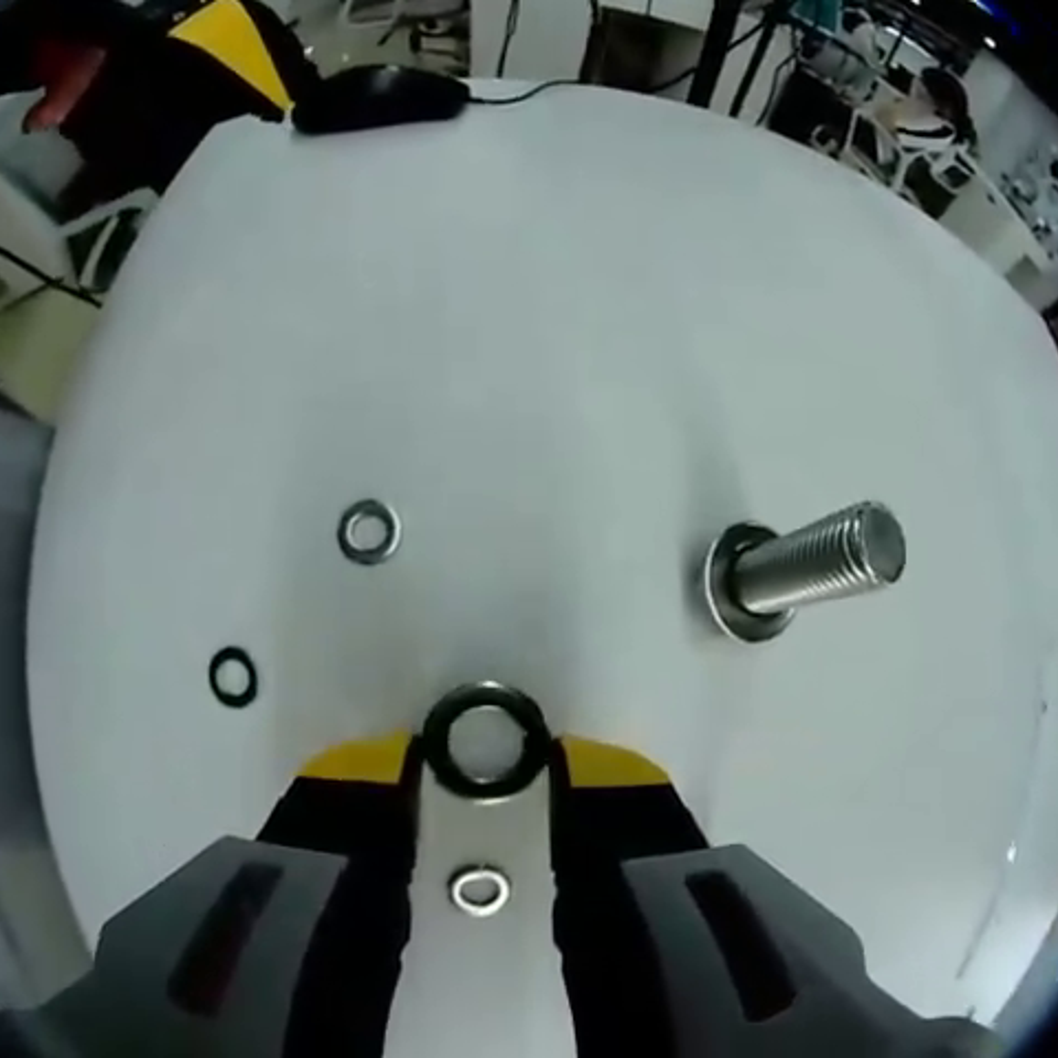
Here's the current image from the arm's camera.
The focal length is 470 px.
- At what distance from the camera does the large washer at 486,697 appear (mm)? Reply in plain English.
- The large washer at 486,697 is at a depth of 122 mm.
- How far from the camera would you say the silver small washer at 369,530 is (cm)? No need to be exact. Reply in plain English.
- From where the picture was taken, the silver small washer at 369,530 is about 14 cm away.
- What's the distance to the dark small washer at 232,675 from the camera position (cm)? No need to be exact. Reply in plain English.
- The distance between the lens and the dark small washer at 232,675 is 13 cm.
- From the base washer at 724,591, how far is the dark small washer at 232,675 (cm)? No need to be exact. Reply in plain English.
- Measured point to point, the base washer at 724,591 and the dark small washer at 232,675 are 15 cm apart.
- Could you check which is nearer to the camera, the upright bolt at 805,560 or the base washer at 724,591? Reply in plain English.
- Between the base washer at 724,591 and the upright bolt at 805,560, the nearer to the camera turns out to be the upright bolt.
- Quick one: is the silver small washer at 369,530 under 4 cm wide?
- Yes.
